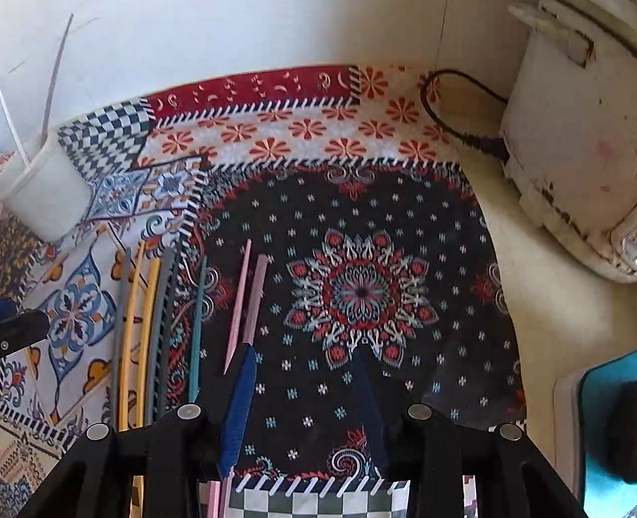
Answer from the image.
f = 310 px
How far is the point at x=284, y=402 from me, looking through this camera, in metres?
In camera coordinates, the point at x=284, y=402 has a depth of 0.174 m.
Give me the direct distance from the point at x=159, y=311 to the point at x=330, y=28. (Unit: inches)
Going straight from the point at x=159, y=311 to the point at x=330, y=28 covers 12.4 in.
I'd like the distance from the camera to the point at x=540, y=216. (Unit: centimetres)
The distance from the camera to the point at x=540, y=216 is 22.3 cm.
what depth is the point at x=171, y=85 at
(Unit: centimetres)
Along the camera's viewing axis, the point at x=171, y=85 is 30.3 cm out.
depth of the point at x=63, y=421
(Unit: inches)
The point at x=63, y=421 appears at a camera distance of 6.1 in.
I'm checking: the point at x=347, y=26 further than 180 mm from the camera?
yes
